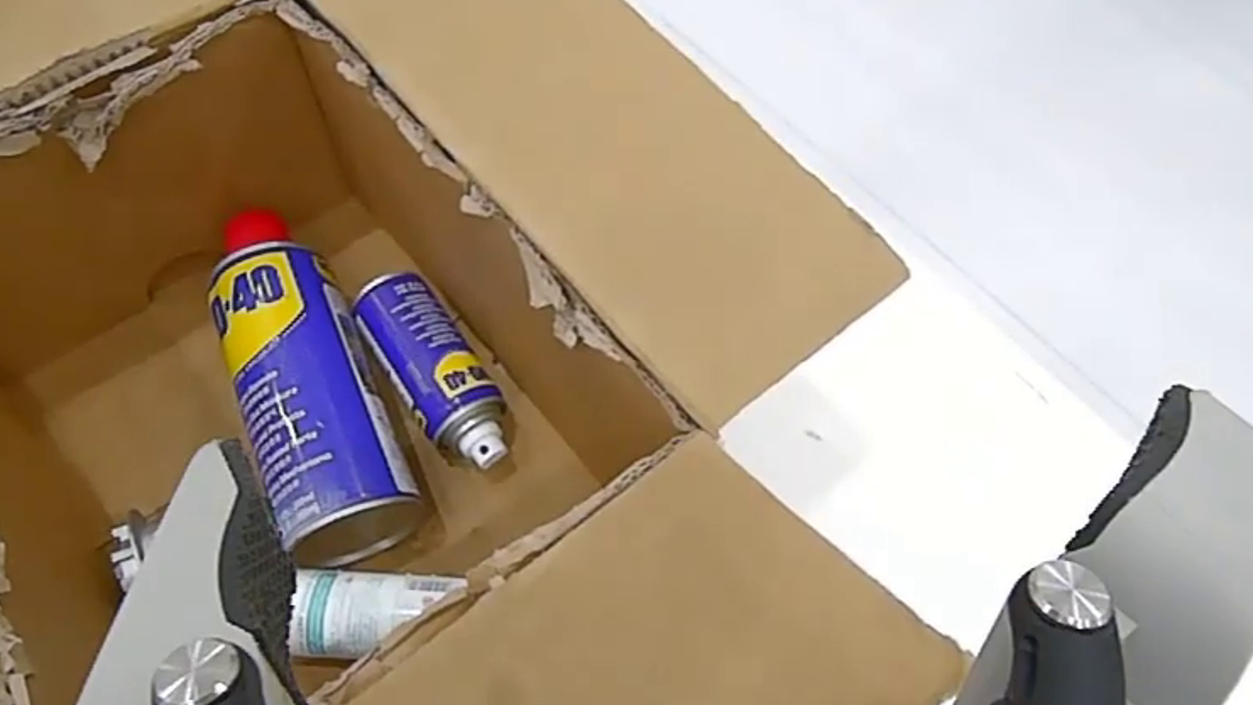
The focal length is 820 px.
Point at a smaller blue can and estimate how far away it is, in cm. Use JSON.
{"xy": [433, 371], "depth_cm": 42.1}
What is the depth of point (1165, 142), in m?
1.563
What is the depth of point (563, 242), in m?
0.328
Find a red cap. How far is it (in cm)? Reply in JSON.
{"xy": [257, 230], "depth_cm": 44.3}
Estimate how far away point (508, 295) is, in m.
0.387
